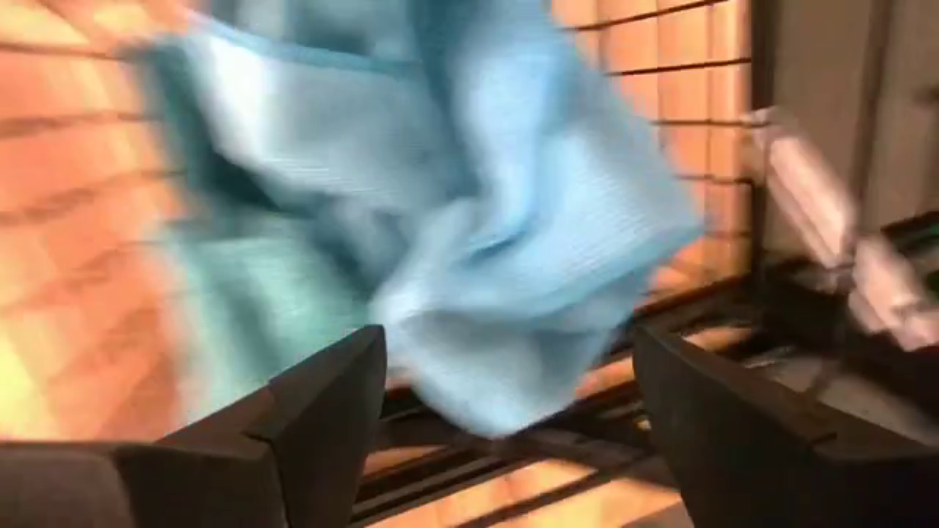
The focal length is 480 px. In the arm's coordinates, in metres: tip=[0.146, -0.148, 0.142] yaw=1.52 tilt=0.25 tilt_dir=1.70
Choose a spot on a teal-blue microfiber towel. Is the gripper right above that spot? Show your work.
Teal-blue microfiber towel: at (421, 123)
Where the gripper would land: (466, 281)
Offset right in the picture ~ -0.009 m
Offset up in the picture ~ 0.049 m
Picture right, in the arm's axes = (cos(yaw), sin(yaw)) = (cos(1.52), sin(1.52)) = (0.051, 0.999)
Picture up, in the arm's axes = (-sin(yaw), cos(yaw)) = (-0.999, 0.051)
Move = offset right * picture right + offset up * picture up = -0.009 * (0.051, 0.999) + 0.049 * (-0.999, 0.051) = (-0.049, -0.006) m
Target = tip + move = (0.146, -0.148) + (-0.049, -0.006) = (0.097, -0.154) m
Length of the move = sqrt((-0.049)**2 + (-0.006)**2) = 0.049 m
Lined up (within 0.02 m)? 0.049 >= 0.02, so no
